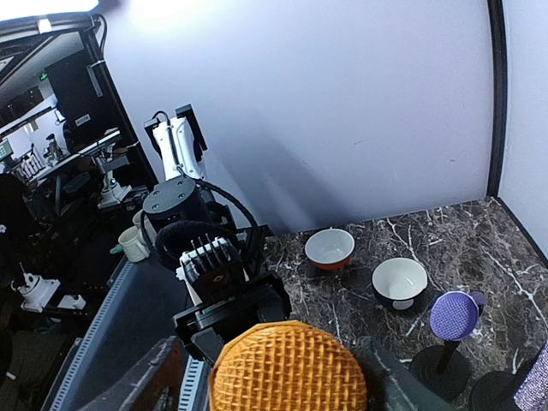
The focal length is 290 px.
[request] Work out which of the spot at pixel (89, 237) and the spot at pixel (96, 47) is closer to the camera.
[reply] the spot at pixel (96, 47)
[request] Depth estimate for the spot at pixel (319, 142), please. Say it as you would aloud.
[reply] seventy-three centimetres
[request] How far is the spot at pixel (132, 185) from where the picture was taken? Say it as you would aloud.
[reply] one hundred forty-three centimetres
